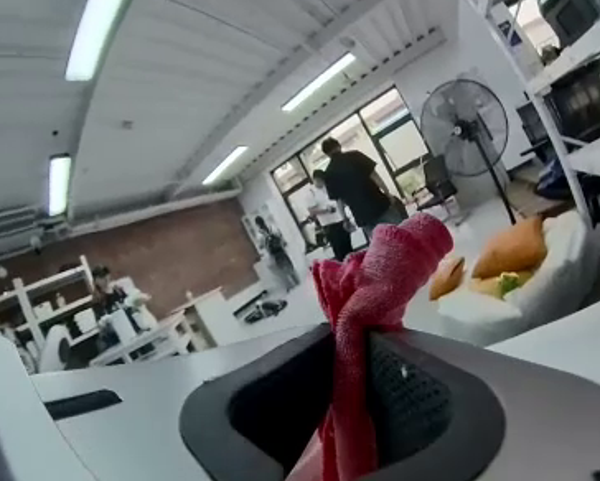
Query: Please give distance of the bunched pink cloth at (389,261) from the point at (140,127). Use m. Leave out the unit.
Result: 3.52
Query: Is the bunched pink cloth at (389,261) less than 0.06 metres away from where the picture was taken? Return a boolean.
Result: False
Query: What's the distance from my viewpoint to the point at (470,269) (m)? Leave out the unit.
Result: 1.29
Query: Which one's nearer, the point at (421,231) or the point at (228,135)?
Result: point at (421,231)
